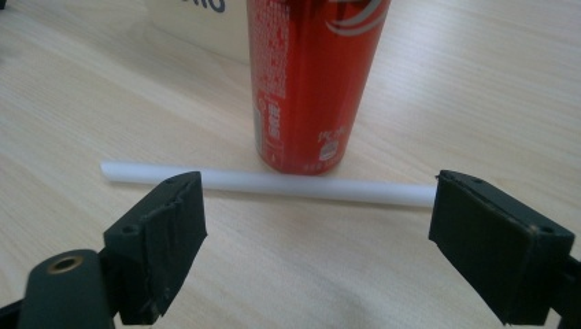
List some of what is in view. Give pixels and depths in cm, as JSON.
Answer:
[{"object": "thin white plastic straw", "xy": [273, 181], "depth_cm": 16.6}, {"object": "red aluminium drink can", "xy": [308, 82], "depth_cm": 12.6}]

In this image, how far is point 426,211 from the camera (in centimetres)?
17.1

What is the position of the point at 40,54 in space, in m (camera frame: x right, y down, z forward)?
(-0.200, -0.088, 0.237)

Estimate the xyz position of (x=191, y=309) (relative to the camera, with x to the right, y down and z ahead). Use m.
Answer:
(-0.045, 0.066, 0.135)

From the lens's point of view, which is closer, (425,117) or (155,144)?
(155,144)

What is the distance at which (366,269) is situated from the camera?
0.149m

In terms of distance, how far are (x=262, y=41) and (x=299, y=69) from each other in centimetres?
1.9

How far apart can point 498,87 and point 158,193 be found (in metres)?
0.274

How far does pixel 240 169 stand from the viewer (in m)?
0.181

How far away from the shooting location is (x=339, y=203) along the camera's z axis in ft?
0.561

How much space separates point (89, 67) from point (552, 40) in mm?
425

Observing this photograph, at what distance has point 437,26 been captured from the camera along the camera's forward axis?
0.296 m

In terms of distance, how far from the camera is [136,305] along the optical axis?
0.066 metres

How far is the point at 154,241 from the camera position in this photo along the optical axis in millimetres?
67

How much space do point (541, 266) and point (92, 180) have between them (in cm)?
20.0

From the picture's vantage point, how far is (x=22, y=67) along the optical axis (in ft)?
0.742

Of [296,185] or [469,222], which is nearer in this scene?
[469,222]

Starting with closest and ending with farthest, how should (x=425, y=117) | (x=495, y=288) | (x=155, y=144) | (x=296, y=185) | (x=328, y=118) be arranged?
(x=495, y=288) < (x=328, y=118) < (x=296, y=185) < (x=155, y=144) < (x=425, y=117)
